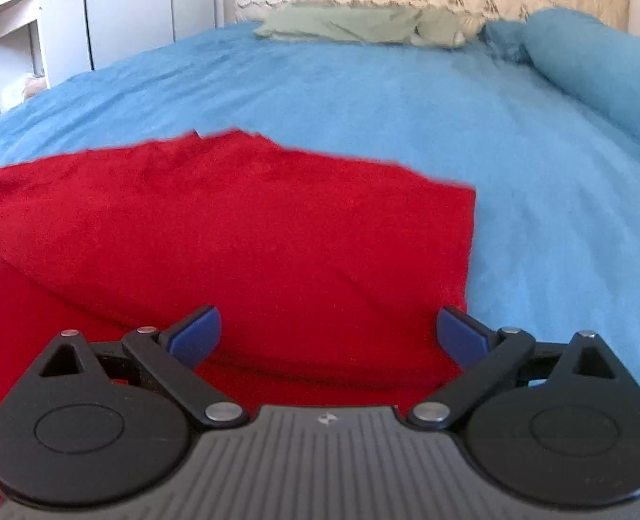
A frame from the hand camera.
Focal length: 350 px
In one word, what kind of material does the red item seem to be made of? Fabric
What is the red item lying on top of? The red item is lying on a blue sheet or cover spread over a bed.
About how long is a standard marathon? About 42 kilometres (26.2 miles)
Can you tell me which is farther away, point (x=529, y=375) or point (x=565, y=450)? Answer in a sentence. That's point (x=529, y=375).
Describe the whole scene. A red cloth is spread over a bed with a blue cover, with pale green and blue bedding towards the far end. White furniture stands at the upper left. The black and grey gripper, with blue pads on its fingers, is at the bottom of the view.
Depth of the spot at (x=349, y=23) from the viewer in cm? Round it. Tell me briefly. Maybe 96 centimetres.
